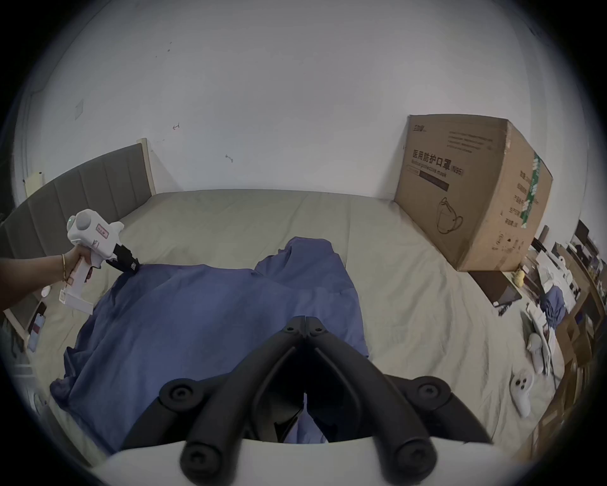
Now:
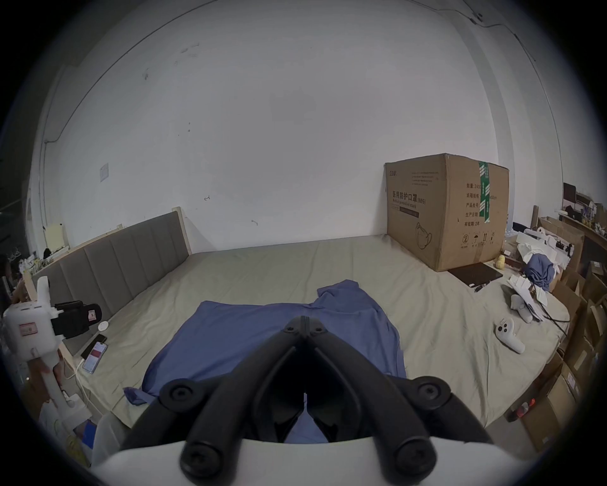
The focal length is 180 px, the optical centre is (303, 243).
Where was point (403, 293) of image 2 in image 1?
[419, 300]
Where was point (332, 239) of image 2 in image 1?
[325, 192]
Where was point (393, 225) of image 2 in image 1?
[405, 192]
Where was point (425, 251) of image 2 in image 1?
[447, 238]
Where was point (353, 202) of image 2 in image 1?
[361, 151]
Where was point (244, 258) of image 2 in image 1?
[207, 202]
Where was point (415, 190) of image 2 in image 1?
[450, 154]
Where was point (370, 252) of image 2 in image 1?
[373, 221]
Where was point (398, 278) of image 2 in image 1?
[411, 270]
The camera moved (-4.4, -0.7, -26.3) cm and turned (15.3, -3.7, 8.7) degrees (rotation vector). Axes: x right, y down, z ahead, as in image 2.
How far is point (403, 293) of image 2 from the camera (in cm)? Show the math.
Match in image 1: (419, 300)
Lens distortion: too large to triangulate
Estimated depth ≈ 54.2 cm
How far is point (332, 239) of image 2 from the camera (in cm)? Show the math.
Match in image 1: (325, 192)
Lens distortion: small
With the camera's turn undone = (325, 192) rotated by (-15.3, 3.7, -8.7) degrees = (332, 237)
Shift in y = 237 − 239 = -2 px, too small to triangulate
Estimated depth ≈ 120.3 cm
